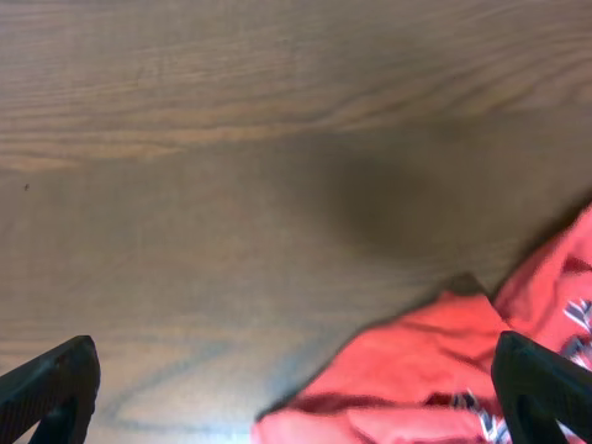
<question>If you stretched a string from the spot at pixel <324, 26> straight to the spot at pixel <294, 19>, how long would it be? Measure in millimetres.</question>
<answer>around 34 millimetres</answer>
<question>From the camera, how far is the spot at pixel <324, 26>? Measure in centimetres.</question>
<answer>around 41.0 centimetres</answer>
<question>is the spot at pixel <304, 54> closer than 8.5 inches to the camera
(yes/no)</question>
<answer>no</answer>
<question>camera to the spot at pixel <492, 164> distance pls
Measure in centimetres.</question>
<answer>around 35.2 centimetres</answer>
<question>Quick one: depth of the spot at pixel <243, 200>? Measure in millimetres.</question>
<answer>around 359 millimetres</answer>
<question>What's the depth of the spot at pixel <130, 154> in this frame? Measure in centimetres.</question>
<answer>around 38.1 centimetres</answer>
